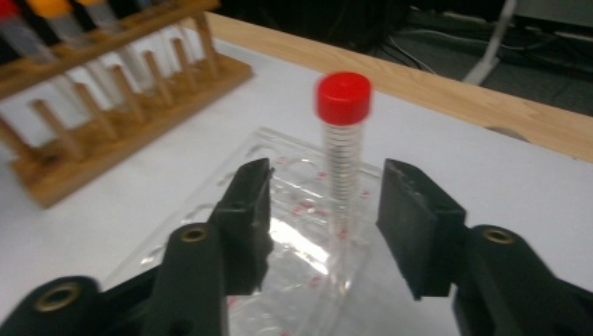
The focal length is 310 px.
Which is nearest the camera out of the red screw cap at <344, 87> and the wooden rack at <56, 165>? The red screw cap
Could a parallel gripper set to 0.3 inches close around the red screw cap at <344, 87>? No
